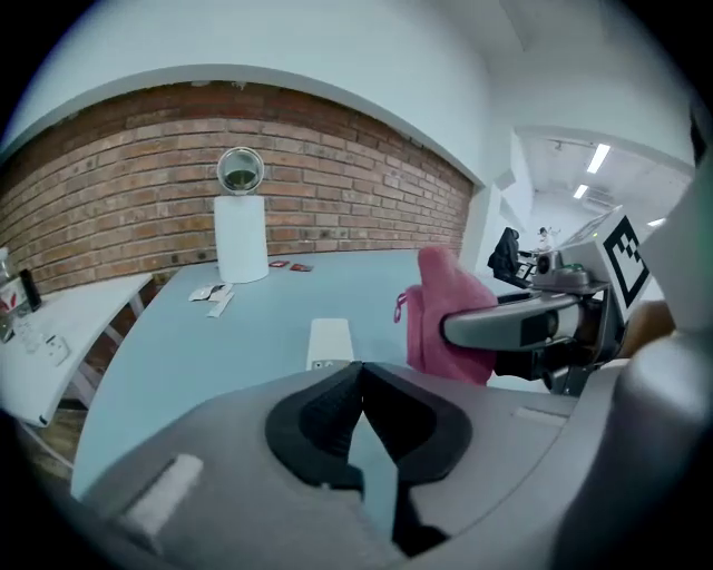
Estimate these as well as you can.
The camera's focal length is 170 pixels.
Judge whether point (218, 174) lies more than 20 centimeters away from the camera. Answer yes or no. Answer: Yes
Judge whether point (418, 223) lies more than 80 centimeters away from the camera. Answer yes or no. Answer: Yes
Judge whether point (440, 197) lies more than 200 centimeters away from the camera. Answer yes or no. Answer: No
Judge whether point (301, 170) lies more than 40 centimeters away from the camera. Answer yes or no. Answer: Yes
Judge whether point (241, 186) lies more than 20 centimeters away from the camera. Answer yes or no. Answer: Yes
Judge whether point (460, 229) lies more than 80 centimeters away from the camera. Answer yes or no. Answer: Yes
